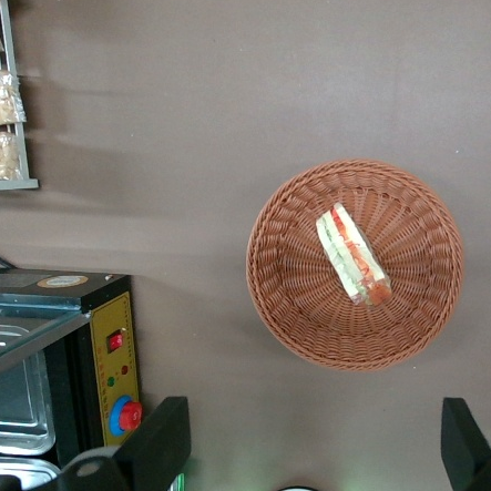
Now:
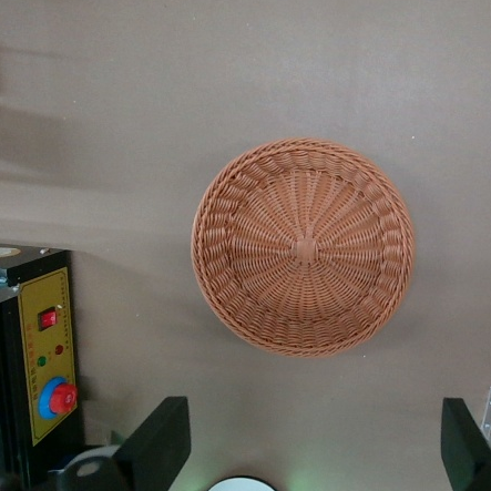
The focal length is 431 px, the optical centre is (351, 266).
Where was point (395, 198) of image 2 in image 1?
[442, 213]
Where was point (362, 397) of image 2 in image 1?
[414, 407]
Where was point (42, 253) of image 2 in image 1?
[107, 279]
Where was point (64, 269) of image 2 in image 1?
[127, 294]
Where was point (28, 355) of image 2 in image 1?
[99, 376]
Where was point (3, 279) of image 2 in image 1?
[78, 307]
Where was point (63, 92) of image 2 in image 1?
[122, 127]
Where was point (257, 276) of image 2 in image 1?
[308, 293]
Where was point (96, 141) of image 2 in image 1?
[153, 171]
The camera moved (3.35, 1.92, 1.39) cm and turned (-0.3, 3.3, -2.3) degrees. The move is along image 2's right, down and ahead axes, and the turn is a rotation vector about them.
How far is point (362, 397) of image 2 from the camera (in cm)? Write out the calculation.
Match in image 1: (414, 407)
Lens distortion: small
With the camera's turn undone = (414, 407) rotated by (0.3, -3.3, 2.3) degrees = (383, 406)
Shift in x = 383 - 362 = 21 px
Pixels from centre = 383 - 351 = 32 px
Depth = (focal length · move right - pixels from centre · move ahead) / shift = (431 · 3.35 - 32 · 1.39) / 21 = (1443.85 - 44.48) / 21 = 1399.37 / 21 = 66.6 cm
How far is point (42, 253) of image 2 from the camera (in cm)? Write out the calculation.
Match in image 1: (107, 279)
Lens distortion: small
With the camera's turn undone = (107, 279) rotated by (0.3, -3.3, 2.3) degrees = (73, 267)
Shift in x = 73 - 42 = 31 px
Pixels from centre = 73 - 351 = -278 px
Depth = (focal length · move right - pixels from centre · move ahead) / shift = (431 · 3.35 - (-278) · 1.39) / 31 = (1443.85 - (-386.42)) / 31 = 1830.27 / 31 = 59.0 cm
